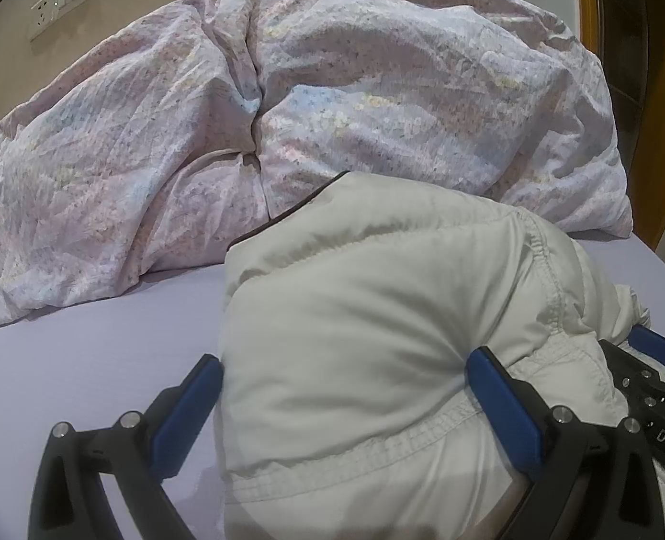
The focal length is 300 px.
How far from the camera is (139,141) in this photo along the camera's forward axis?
0.234 m

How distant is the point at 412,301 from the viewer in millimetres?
102

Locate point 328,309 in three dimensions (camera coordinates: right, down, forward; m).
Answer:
(-0.002, 0.014, 0.101)

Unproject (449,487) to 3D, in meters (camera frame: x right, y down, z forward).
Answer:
(0.038, 0.072, 0.072)

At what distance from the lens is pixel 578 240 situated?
0.990 ft

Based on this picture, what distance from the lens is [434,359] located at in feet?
0.326

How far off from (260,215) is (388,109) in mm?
164

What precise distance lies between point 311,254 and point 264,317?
0.031 meters

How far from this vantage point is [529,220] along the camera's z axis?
0.409ft

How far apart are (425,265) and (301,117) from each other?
0.216 metres

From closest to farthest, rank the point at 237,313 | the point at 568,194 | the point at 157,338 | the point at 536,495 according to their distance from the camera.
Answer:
the point at 536,495
the point at 237,313
the point at 157,338
the point at 568,194

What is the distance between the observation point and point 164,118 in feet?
0.777

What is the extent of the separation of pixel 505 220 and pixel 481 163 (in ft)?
0.596

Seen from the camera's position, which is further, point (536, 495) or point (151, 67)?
point (151, 67)

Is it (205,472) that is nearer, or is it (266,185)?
(205,472)

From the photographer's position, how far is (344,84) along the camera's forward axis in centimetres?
25.9

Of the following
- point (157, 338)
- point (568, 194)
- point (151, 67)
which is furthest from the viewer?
point (568, 194)

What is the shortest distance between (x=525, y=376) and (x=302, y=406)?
3.57 inches

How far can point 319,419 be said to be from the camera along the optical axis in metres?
0.088

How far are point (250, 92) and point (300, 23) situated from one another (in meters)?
0.093

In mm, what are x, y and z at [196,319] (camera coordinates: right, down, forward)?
(-106, 37, 208)

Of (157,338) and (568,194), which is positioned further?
(568,194)

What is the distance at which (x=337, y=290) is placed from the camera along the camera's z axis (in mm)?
103
